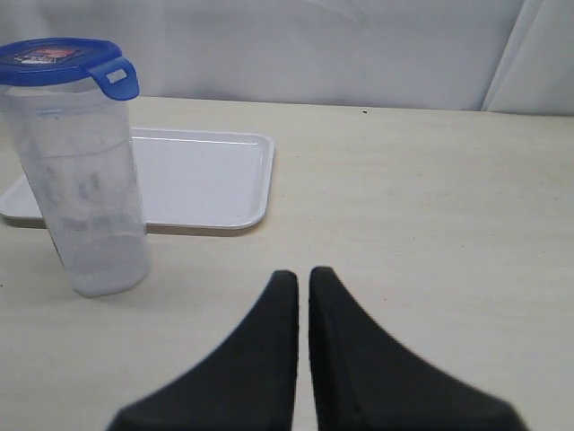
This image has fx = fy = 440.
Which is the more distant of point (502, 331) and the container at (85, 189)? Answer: point (502, 331)
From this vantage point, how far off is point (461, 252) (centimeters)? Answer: 43.6 centimeters
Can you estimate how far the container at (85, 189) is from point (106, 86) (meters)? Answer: 0.079 meters
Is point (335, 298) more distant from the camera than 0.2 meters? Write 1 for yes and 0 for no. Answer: 0
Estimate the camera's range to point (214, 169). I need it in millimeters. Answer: 540 millimeters
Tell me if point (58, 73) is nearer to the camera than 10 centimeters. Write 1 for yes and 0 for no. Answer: 0
